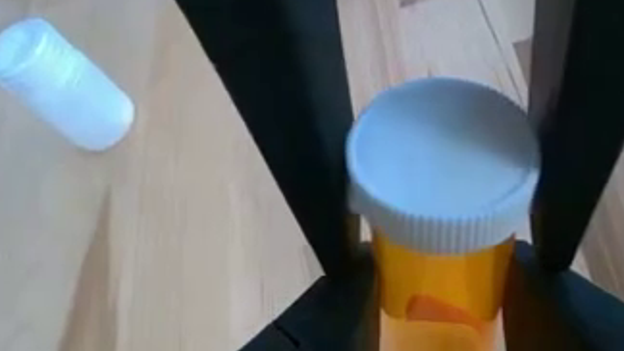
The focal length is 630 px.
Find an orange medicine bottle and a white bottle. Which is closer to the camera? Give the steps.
Orange medicine bottle: at (443, 157), depth ≈ 7.9 cm
White bottle: at (41, 70), depth ≈ 25.6 cm
Depths: 7.9 < 25.6
Closer to the camera: orange medicine bottle
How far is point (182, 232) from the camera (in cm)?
26.3
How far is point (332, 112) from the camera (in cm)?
7.8
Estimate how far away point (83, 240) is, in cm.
27.5
